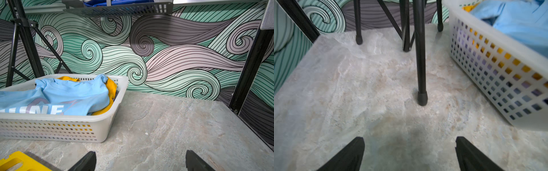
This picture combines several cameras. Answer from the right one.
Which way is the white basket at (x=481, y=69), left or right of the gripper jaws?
Right.
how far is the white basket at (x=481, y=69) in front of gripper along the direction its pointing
8.8 centimeters.
